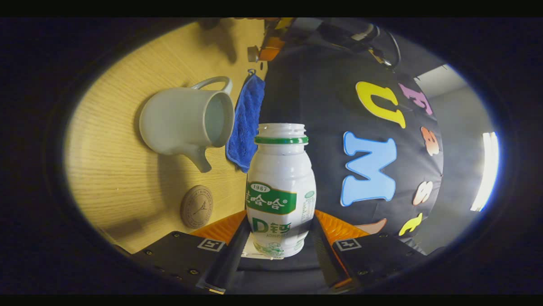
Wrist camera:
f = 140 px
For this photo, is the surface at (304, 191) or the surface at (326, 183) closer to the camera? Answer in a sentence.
Comparing the surface at (304, 191) and the surface at (326, 183), the smaller distance from the camera belongs to the surface at (304, 191).
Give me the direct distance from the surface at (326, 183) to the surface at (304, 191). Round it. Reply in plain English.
Straight-line distance, the surface at (326, 183) to the surface at (304, 191): 45 centimetres.
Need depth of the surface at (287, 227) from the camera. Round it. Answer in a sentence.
The surface at (287, 227) is at a depth of 10 centimetres.
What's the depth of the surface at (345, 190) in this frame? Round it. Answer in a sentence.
Along the camera's viewing axis, the surface at (345, 190) is 48 centimetres out.
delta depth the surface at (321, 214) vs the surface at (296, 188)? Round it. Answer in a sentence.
Taking the surface at (296, 188) as the reference, the surface at (321, 214) is farther away by 3 centimetres.
